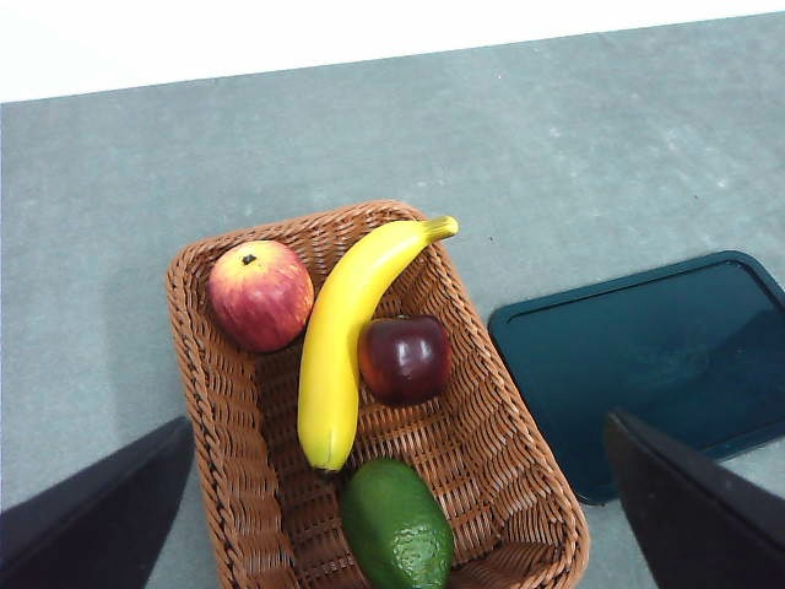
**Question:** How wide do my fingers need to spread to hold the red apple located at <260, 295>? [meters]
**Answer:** 0.068m

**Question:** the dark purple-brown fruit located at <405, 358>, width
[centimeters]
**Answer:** 6.2cm

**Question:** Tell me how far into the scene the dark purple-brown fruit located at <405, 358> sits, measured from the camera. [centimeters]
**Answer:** 35.9cm

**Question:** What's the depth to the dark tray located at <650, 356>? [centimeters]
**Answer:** 45.1cm

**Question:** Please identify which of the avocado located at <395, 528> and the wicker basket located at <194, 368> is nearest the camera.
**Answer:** the avocado

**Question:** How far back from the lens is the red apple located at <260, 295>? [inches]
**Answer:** 14.5in

